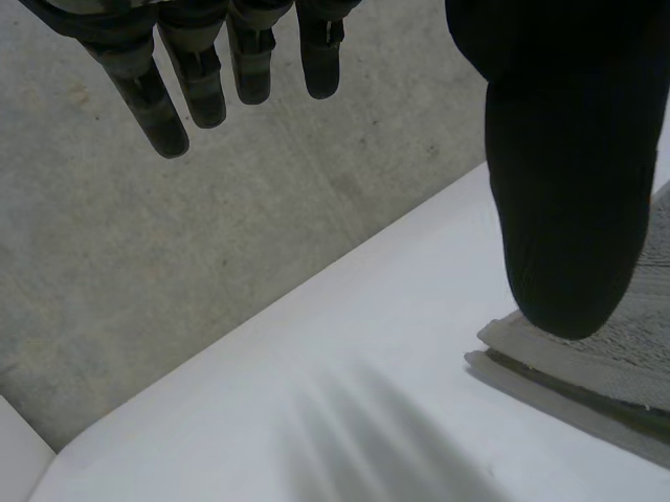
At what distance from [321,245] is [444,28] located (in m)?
0.451

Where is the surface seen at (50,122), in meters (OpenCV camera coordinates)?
(-0.396, -0.183, 0.566)

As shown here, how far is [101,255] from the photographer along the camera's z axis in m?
0.602

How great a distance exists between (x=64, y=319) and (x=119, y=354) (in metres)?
0.092

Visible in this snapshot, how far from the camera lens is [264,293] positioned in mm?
679

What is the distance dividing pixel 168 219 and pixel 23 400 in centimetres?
33.1

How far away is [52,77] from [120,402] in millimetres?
480

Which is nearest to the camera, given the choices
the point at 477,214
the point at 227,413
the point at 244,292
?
the point at 227,413

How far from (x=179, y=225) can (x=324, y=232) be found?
231mm

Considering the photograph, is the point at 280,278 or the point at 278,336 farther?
the point at 280,278

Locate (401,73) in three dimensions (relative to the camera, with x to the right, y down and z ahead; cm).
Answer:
(11.5, -31.8, 71.9)

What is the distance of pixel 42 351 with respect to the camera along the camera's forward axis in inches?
23.24

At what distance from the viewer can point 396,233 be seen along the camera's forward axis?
0.673 meters

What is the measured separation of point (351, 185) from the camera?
2.328 ft

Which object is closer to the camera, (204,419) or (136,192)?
(204,419)

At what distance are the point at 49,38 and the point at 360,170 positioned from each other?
485 mm

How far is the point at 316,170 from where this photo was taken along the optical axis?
689mm

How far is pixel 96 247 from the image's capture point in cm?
59.9

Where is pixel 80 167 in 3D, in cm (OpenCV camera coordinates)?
(-36.5, -12.4, 58.2)

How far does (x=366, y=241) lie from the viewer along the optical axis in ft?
2.378

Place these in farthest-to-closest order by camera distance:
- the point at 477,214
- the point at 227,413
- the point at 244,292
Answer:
the point at 244,292 > the point at 477,214 > the point at 227,413

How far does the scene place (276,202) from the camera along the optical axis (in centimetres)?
67.3

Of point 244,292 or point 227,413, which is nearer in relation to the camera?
point 227,413
